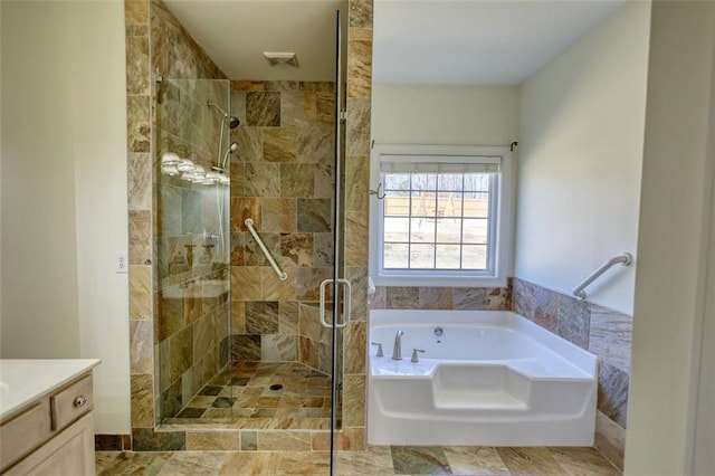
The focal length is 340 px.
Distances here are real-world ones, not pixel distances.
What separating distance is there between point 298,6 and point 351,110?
72 cm

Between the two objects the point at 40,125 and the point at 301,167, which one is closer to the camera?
the point at 40,125

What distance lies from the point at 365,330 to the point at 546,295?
163 cm

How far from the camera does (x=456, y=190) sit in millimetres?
3307

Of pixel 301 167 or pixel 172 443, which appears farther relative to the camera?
pixel 301 167

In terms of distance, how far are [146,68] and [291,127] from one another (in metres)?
1.30

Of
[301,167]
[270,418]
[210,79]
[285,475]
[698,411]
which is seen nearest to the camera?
[698,411]

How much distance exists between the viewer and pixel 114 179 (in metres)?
1.93

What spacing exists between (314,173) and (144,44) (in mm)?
1506

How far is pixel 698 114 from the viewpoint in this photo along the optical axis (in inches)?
16.4

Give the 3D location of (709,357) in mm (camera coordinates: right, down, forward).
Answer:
(432, 146, 417)

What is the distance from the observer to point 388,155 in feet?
10.5

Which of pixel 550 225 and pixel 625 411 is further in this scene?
pixel 550 225

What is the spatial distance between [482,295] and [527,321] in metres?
0.45

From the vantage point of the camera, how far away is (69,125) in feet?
6.17

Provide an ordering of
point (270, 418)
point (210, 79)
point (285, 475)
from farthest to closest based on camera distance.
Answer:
point (210, 79)
point (270, 418)
point (285, 475)

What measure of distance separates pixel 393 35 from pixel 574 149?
1518 mm

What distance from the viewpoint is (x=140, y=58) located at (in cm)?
189

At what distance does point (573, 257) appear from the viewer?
7.94 feet

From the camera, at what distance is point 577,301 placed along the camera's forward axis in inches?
92.5

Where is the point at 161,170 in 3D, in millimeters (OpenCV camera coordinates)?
(-1199, -413, 2080)

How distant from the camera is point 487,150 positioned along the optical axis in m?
3.19

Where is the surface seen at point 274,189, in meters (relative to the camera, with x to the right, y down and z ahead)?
(-0.76, -0.44, 3.09)
